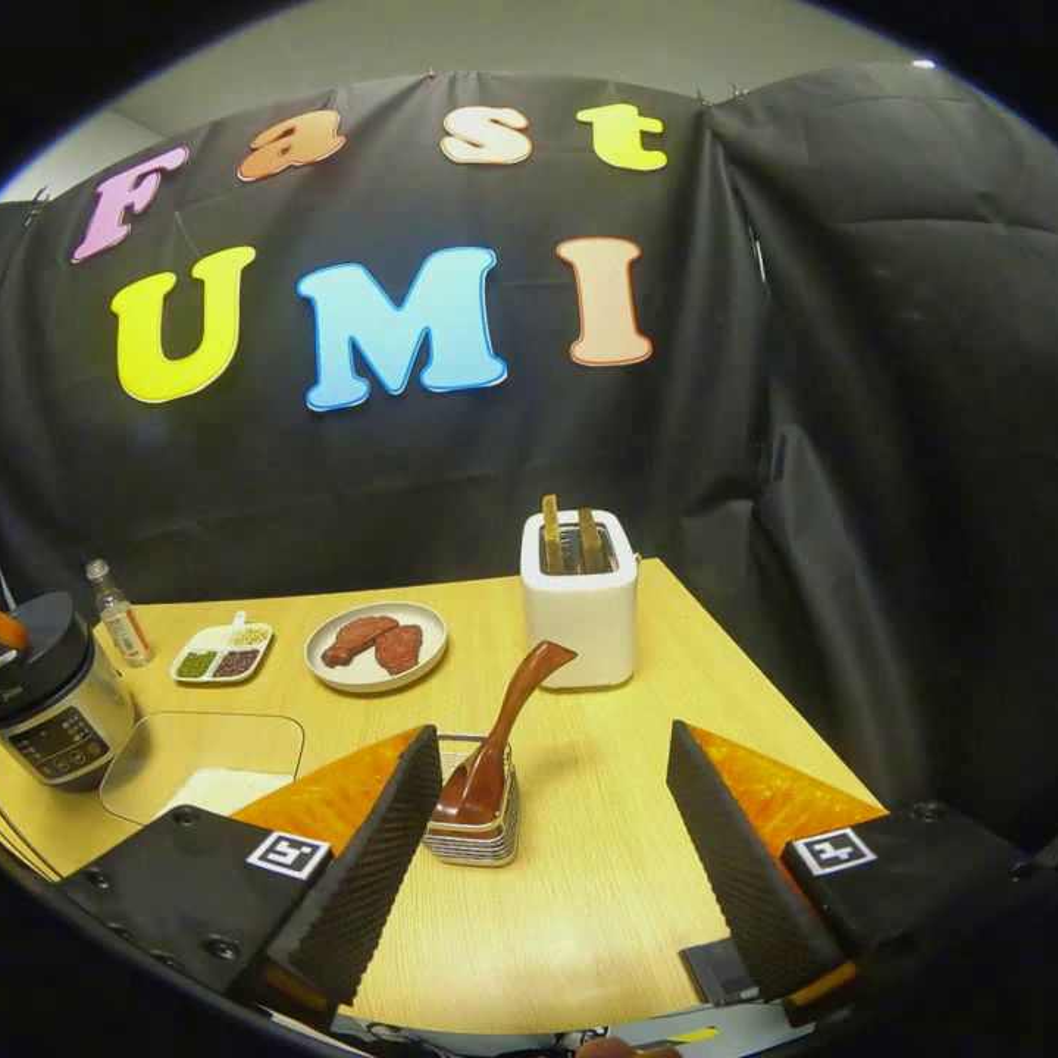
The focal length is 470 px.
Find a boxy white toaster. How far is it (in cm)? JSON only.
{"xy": [581, 601], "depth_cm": 46.5}
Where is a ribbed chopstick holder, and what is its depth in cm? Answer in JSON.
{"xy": [472, 842], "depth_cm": 26.9}
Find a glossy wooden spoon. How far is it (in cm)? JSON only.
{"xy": [504, 733], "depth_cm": 31.6}
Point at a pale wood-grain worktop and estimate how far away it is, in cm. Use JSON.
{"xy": [581, 897], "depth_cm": 25.6}
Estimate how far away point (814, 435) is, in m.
0.78
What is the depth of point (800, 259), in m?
0.66
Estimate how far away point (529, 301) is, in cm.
73.7
